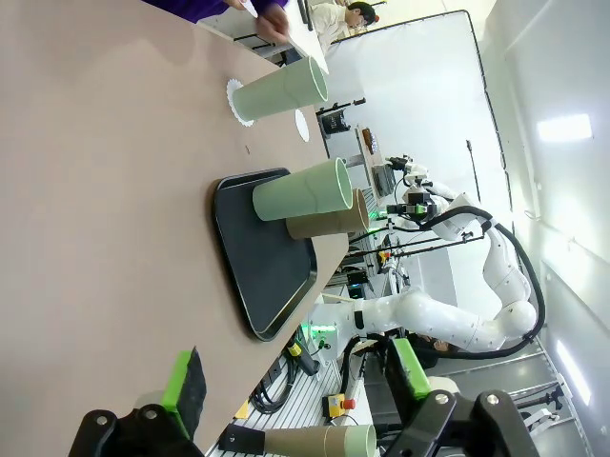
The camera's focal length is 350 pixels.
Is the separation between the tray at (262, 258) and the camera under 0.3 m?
No
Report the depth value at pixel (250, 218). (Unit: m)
0.57
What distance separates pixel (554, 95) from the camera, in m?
2.47
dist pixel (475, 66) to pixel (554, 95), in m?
0.87
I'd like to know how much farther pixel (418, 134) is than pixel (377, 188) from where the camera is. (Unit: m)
0.90
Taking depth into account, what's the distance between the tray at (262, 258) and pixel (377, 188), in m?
1.90
